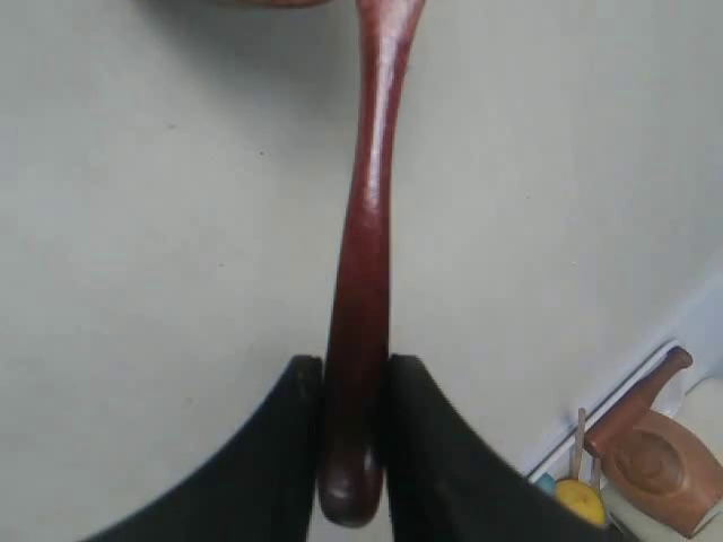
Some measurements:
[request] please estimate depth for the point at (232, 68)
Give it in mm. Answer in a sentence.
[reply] From the lens, the point at (232, 68) is about 208 millimetres away.
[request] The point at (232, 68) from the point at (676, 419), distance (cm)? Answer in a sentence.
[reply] The distance separating the point at (232, 68) and the point at (676, 419) is roughly 70.7 centimetres.
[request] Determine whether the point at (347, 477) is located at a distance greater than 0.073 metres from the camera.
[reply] yep
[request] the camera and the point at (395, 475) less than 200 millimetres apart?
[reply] yep
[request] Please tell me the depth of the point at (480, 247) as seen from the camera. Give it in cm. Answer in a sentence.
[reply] Along the camera's viewing axis, the point at (480, 247) is 34.8 centimetres out.
